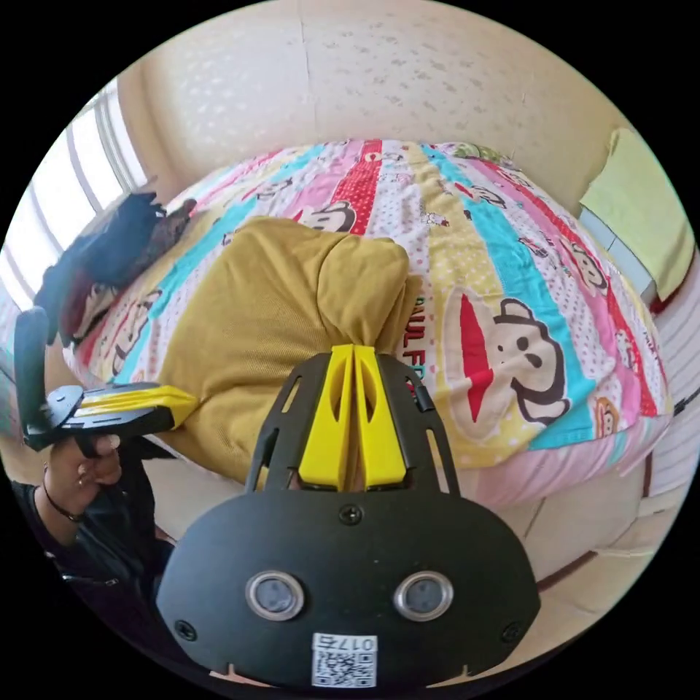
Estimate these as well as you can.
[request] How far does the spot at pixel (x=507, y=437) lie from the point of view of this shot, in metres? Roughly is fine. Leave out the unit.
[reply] 0.15
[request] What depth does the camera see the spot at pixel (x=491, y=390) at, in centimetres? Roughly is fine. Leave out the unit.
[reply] 17
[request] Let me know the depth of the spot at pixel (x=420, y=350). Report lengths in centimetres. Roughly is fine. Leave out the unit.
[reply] 20
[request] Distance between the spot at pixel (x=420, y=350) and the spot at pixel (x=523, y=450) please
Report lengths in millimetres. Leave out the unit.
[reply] 150
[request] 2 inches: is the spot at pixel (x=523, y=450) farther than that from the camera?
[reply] yep
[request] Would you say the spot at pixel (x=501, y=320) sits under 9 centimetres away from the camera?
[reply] nope
